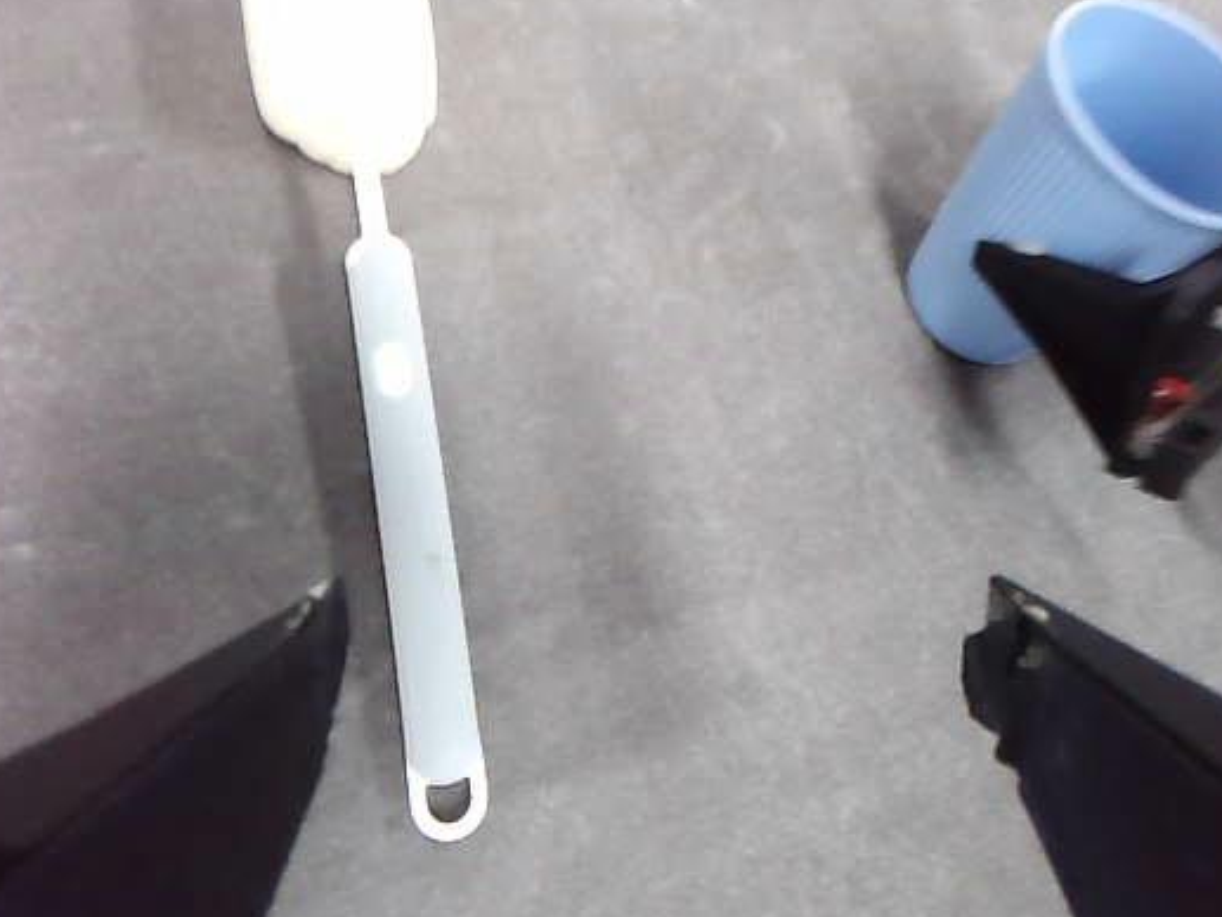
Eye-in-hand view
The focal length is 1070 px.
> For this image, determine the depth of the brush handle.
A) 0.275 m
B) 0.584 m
A
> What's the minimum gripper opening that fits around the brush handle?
0.019 m.
